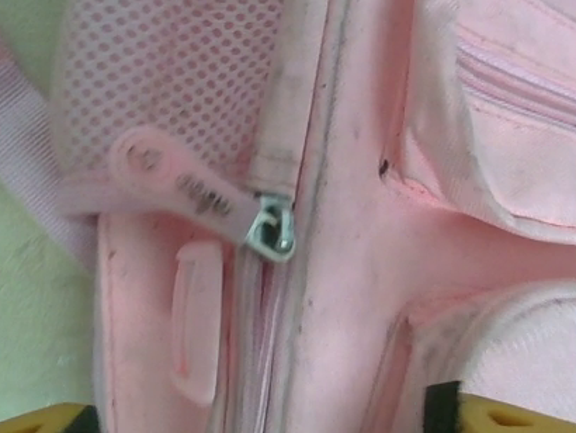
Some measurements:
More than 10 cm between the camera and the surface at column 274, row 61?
yes
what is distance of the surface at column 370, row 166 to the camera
around 14.1 cm
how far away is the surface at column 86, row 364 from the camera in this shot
around 16.8 cm
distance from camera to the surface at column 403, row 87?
around 14.0 cm
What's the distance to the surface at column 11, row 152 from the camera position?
around 15.1 cm
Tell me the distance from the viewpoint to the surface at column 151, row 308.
around 14.2 cm
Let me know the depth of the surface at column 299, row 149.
around 12.8 cm
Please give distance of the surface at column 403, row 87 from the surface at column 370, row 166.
around 2.1 cm
